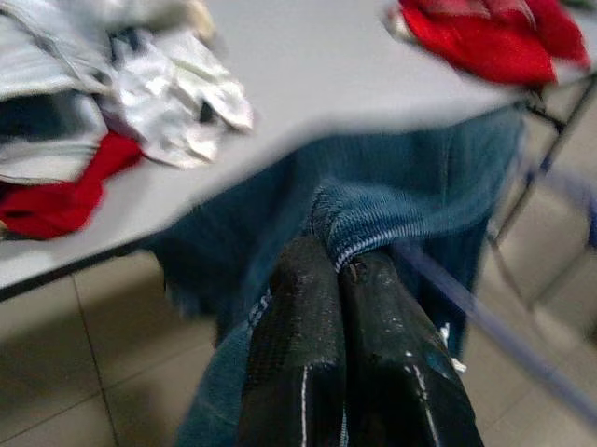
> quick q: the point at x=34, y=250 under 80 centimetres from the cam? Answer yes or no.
yes
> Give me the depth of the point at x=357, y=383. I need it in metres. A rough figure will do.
Approximately 0.06 metres.
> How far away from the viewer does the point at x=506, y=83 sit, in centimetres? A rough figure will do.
Its depth is about 60 centimetres.
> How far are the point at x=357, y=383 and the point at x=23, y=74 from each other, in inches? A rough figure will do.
About 14 inches, straight-line.
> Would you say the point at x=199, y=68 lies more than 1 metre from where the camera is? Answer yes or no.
no
